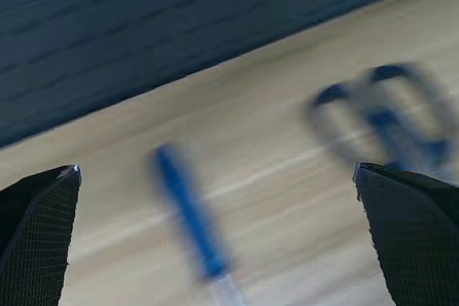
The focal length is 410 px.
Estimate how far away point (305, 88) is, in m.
0.291
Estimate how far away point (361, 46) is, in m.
0.303
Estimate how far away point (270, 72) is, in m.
0.302
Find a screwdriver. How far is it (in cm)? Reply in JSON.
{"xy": [176, 179], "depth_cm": 26.8}
